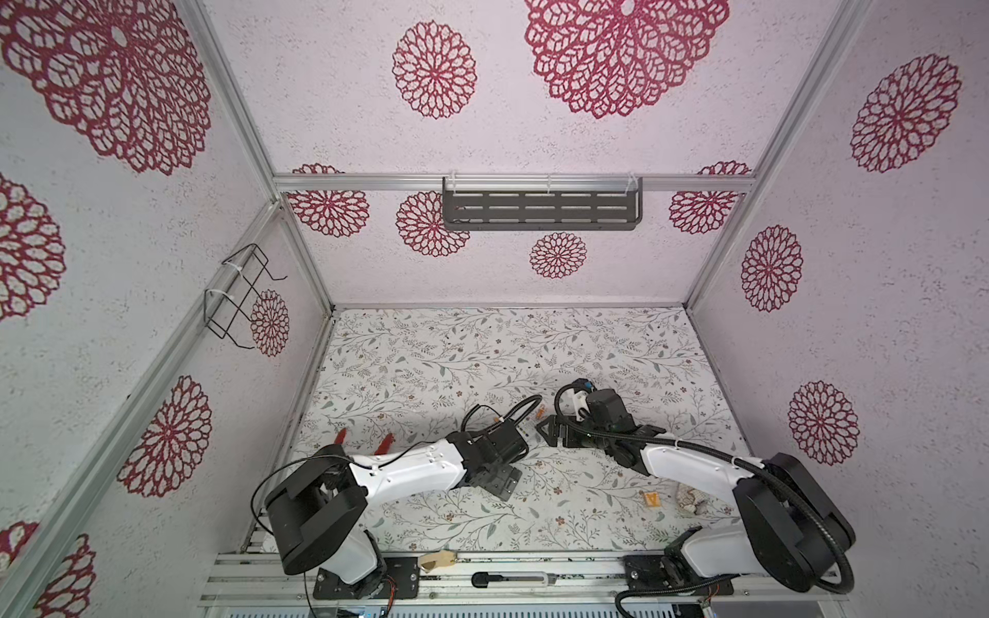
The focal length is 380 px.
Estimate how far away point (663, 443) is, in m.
0.613
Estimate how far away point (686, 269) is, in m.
1.186
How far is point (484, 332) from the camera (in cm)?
116.8
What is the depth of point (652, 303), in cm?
127.6
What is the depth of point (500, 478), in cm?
76.7
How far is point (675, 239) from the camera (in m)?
1.102
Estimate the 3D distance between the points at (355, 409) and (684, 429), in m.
0.842
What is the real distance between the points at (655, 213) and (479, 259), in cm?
50.4
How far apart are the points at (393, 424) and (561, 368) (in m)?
0.479
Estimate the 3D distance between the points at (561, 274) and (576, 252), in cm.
9.2
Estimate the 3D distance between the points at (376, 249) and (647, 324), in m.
0.851
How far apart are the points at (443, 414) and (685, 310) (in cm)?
85.5
